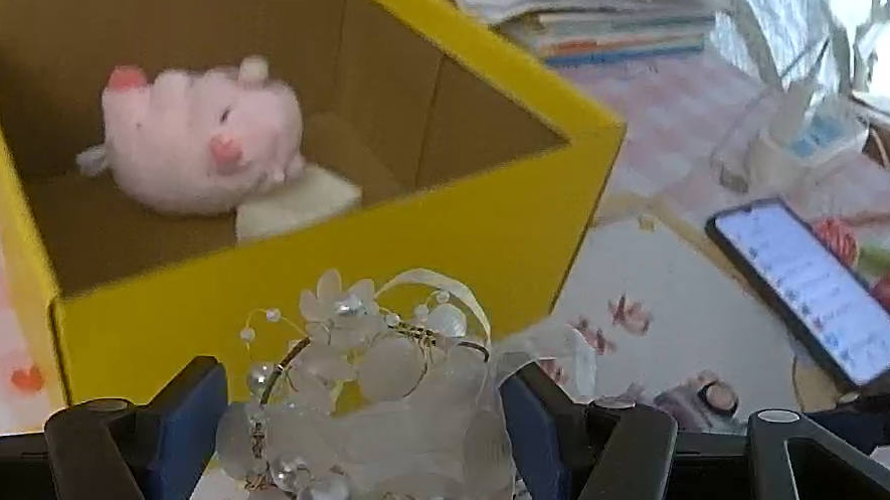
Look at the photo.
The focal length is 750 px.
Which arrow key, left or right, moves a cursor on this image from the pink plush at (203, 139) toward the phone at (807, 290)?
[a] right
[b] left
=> a
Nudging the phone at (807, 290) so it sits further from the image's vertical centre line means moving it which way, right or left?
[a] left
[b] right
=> b
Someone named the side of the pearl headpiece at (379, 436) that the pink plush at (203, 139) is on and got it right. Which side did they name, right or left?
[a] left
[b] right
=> a
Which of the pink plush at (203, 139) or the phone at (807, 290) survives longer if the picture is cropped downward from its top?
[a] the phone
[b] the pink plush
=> a
